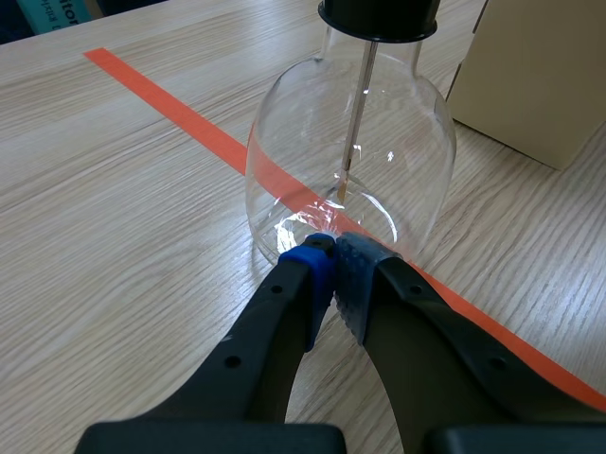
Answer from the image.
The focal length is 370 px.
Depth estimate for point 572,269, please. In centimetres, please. 20.6
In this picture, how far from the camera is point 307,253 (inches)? 4.4
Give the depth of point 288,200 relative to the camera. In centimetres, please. 14.9
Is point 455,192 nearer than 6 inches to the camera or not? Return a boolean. False
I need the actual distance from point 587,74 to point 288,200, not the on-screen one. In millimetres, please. 205
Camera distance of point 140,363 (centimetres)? 16.1
